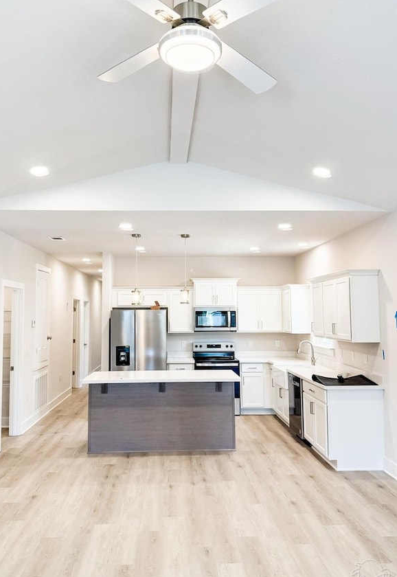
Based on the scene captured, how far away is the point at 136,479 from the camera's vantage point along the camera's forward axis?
3940mm

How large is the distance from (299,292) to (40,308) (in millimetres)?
4073

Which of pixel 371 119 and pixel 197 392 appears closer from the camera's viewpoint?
pixel 371 119

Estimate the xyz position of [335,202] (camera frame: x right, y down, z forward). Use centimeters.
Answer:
(138, -86, 402)

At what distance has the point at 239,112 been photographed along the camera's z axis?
9.63 ft

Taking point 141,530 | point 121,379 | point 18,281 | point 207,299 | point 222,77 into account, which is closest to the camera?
point 222,77

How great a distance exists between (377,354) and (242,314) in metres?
2.84

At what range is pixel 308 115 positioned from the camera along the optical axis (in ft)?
9.02

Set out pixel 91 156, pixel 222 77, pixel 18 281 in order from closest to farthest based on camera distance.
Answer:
pixel 222 77 < pixel 91 156 < pixel 18 281

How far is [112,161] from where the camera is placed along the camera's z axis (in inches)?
148

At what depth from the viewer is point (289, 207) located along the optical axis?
4.01 meters

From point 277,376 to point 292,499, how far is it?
8.88ft

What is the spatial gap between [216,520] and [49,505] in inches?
55.8

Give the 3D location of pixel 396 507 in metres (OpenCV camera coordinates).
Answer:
(1.64, 1.81, 3.32)

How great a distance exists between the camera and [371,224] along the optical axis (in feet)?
14.7

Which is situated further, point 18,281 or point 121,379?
point 18,281

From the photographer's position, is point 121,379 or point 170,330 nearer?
point 121,379

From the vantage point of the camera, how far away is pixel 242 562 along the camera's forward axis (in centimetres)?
260

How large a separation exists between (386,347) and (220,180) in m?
2.41

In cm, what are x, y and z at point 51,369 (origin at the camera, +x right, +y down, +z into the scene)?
(-252, 138, 696)

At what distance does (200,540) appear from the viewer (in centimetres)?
285

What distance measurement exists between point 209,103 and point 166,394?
322 centimetres

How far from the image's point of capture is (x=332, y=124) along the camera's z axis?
2.79m
